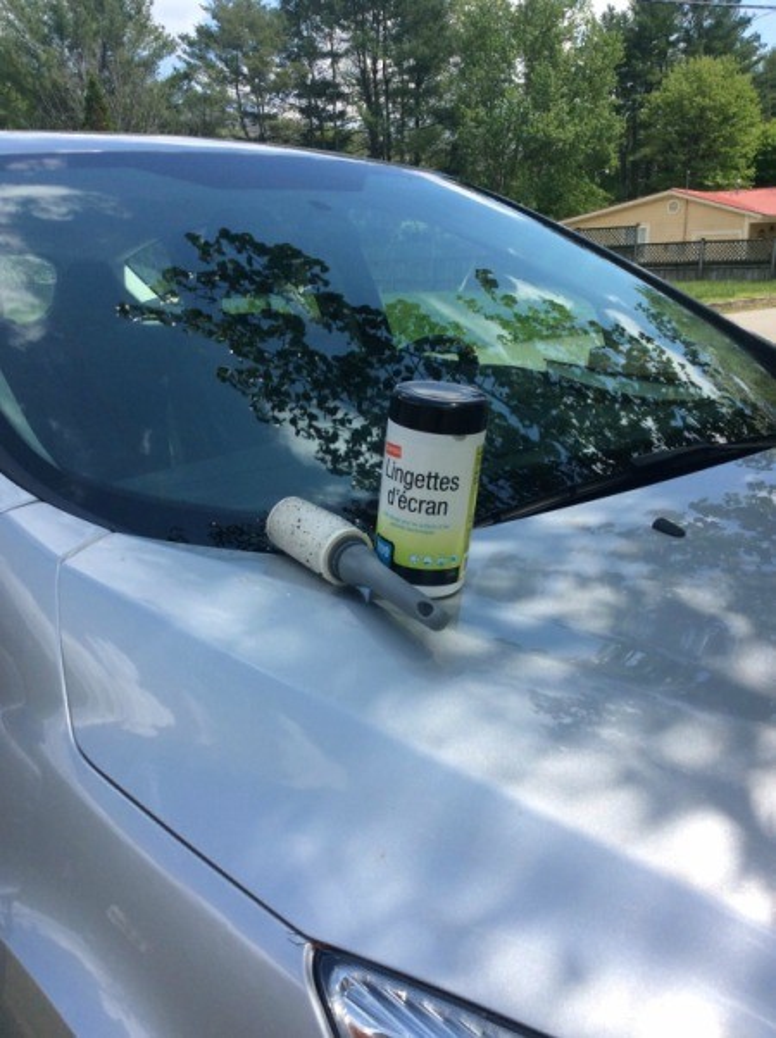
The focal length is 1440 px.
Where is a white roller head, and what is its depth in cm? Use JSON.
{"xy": [311, 535], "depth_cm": 128.6}
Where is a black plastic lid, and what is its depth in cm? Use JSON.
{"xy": [438, 407], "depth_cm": 124.4}
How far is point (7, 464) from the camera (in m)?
1.360
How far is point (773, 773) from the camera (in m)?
1.107
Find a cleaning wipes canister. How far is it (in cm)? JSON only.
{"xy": [430, 481], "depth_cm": 125.6}
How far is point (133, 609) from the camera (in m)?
1.211
